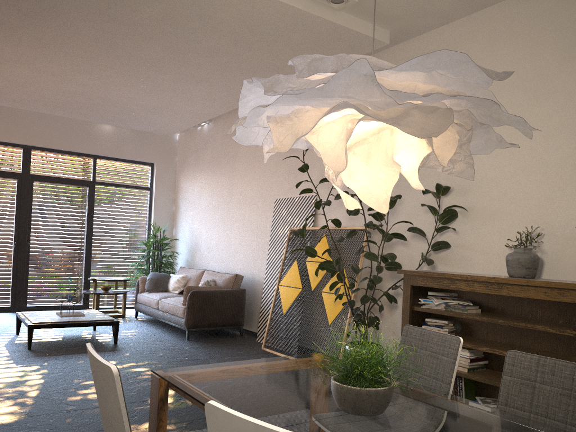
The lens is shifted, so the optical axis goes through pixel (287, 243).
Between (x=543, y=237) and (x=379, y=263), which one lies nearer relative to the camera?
(x=543, y=237)

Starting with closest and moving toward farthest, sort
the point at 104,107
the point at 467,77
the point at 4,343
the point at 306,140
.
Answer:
the point at 467,77, the point at 306,140, the point at 4,343, the point at 104,107

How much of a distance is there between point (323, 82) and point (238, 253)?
6.53 meters

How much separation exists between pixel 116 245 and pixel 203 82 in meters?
4.44

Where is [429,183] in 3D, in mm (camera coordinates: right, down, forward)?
(1388, -592, 4885)

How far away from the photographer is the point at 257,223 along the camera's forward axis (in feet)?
24.6

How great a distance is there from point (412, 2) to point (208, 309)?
452 cm

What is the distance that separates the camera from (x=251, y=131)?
1962 millimetres

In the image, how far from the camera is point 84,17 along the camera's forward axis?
187 inches

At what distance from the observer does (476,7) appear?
4.46 meters

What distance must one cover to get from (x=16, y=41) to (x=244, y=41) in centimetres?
252

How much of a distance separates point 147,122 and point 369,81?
26.3 feet

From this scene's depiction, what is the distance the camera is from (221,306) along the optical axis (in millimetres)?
7042

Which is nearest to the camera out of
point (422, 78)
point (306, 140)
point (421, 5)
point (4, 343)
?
point (422, 78)

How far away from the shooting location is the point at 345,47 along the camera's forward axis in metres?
5.15

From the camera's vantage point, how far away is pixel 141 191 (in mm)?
9941

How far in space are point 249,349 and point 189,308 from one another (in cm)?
104

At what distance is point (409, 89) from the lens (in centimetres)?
156

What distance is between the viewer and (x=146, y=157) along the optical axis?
9815mm

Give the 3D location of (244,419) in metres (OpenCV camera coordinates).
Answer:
(-0.10, 0.40, 1.13)

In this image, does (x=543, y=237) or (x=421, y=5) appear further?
(x=421, y=5)

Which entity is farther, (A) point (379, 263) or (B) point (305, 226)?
(B) point (305, 226)

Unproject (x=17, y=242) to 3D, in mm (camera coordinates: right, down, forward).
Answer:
(-4687, -22, 8638)
